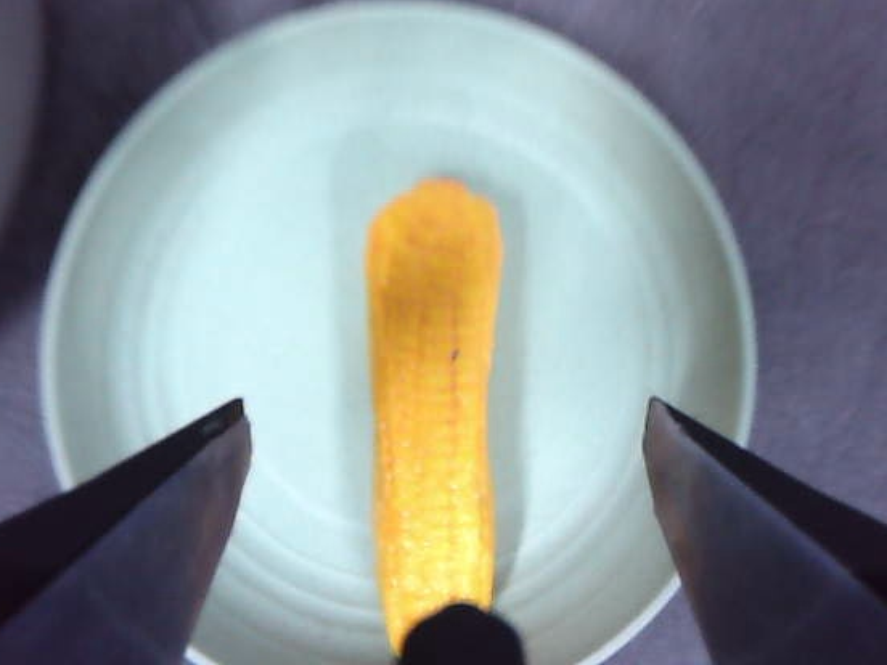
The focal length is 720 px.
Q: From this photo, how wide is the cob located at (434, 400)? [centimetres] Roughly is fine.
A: 3 centimetres, roughly.
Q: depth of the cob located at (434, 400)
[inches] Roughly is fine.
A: It's 8 inches away.
